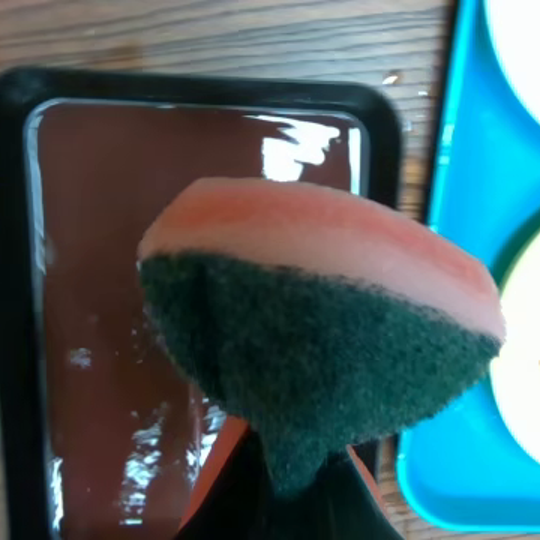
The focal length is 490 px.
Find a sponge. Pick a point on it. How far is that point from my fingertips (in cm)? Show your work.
Where the fingertips would meet: pixel (284, 444), depth ≈ 9.5 cm
Sponge: pixel (324, 309), depth ≈ 6.1 cm
Ahead = object depth − fingertip depth = 6.1 − 9.5 = -3.4 cm
Right of the fingertips ≈ 0.5 cm
Down from the fingertips ≈ -2.9 cm
Total distance = √(ahead² + right² + down²) = √((-3.4)² + 0.5² + (-2.9)²) = 4.5 cm
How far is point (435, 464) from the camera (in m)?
0.298
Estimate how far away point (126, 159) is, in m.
0.247
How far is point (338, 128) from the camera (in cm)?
25.5
